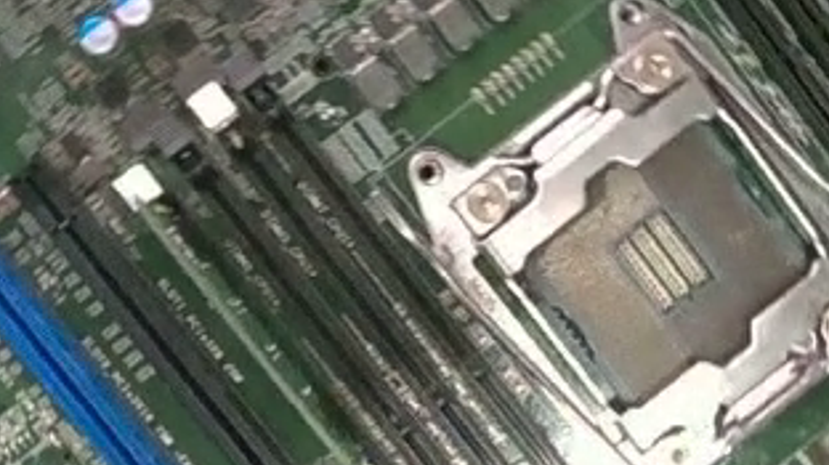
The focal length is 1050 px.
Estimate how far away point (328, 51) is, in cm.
22.8
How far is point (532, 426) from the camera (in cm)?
22.9
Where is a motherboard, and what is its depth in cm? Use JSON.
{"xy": [479, 128], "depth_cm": 23.0}
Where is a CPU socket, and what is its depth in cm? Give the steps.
Pixel: (652, 245)
Endpoints: (537, 369), (788, 135)
Size in the image = √((788 − 537)² + (369 − 135)²) = 343 px
Physical size ≈ 7.5 cm
Depth = focal length × physical size / size in the image = 1050 × 7.5 / 343 = 23.0 cm
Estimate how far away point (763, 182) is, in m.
0.23
